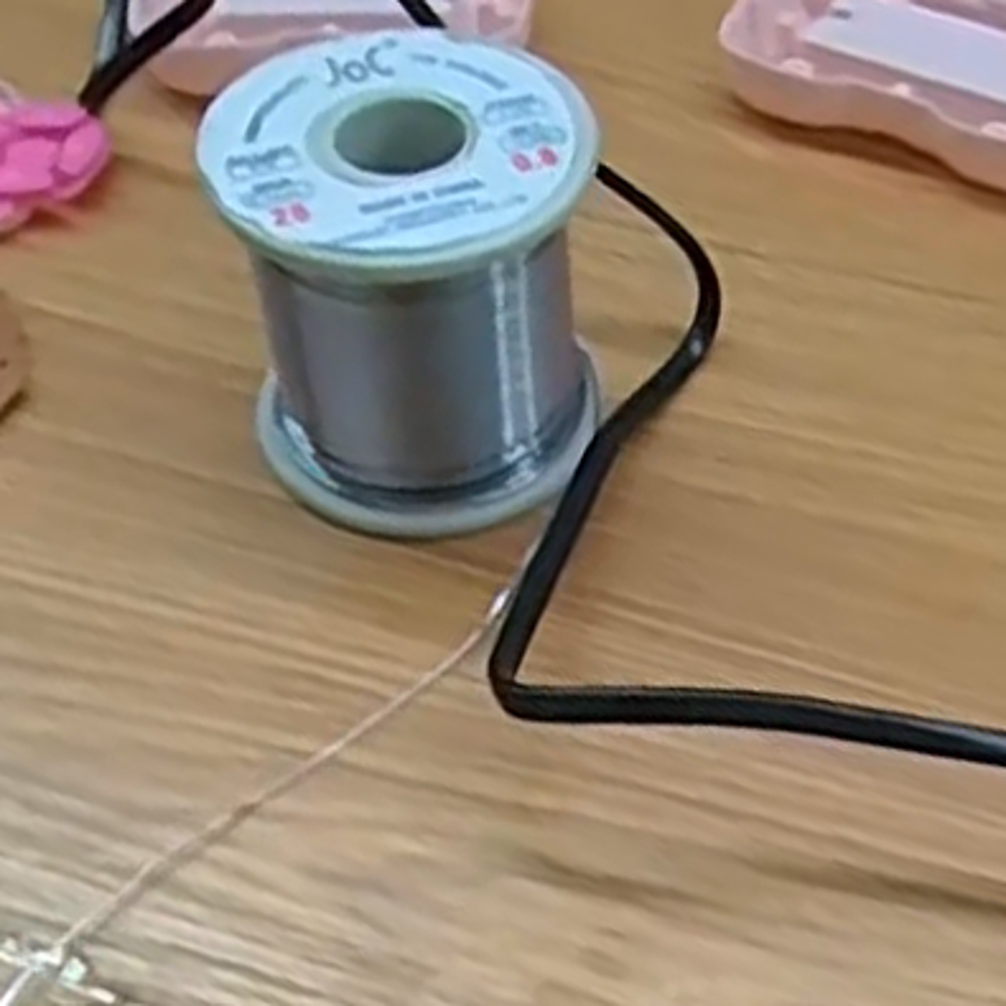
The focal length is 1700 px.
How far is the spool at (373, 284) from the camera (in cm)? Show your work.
Edge pixels: (396, 29), (396, 539)
True span ≈ 8.9 cm
Span in the image = 539 - 29 = 510 px
Depth = focal length · true span / span in the image = 1700 · 8.9 / 510 = 29.7 cm
